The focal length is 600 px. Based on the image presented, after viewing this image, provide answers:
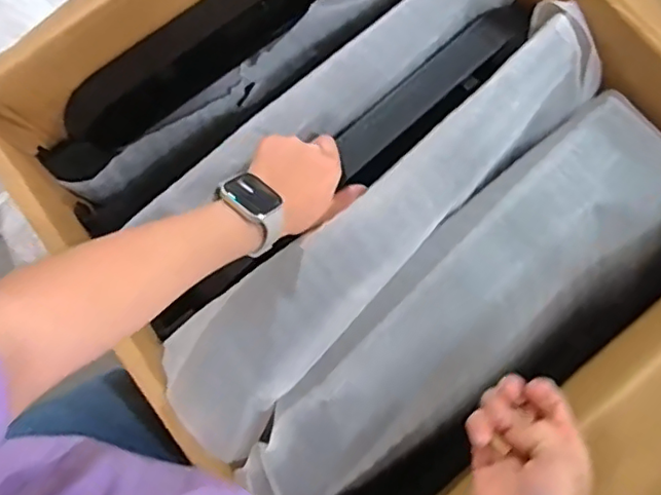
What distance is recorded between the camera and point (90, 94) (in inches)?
25.29

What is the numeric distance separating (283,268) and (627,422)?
31.6 cm

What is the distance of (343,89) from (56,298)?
1.138 feet

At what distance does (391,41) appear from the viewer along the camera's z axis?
1.992ft

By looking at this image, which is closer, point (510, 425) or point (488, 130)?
point (510, 425)

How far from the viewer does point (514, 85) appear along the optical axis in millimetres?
547

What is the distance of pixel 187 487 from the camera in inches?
17.29

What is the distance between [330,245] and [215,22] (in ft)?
0.932

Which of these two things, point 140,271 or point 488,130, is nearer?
point 140,271

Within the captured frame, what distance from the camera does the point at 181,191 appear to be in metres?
0.608

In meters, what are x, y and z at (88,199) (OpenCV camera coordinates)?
(-0.251, -0.051, 0.647)

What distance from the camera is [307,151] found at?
0.538 m

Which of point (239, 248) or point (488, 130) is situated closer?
point (239, 248)

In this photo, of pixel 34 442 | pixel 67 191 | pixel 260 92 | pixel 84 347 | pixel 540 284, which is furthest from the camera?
pixel 260 92

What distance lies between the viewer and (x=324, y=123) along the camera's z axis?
610 mm

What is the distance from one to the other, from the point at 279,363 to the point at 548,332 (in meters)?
0.279

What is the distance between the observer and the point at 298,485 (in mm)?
501

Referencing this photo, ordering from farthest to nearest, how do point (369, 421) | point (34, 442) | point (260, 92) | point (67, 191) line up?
point (260, 92) → point (67, 191) → point (369, 421) → point (34, 442)

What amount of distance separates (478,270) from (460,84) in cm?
19.7

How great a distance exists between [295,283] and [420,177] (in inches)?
5.81

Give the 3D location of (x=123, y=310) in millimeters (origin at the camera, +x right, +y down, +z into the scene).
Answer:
(-136, 42, 410)

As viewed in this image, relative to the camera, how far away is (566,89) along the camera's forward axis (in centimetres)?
58.7

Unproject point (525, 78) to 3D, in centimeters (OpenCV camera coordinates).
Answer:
(18.6, -16.1, 55.1)
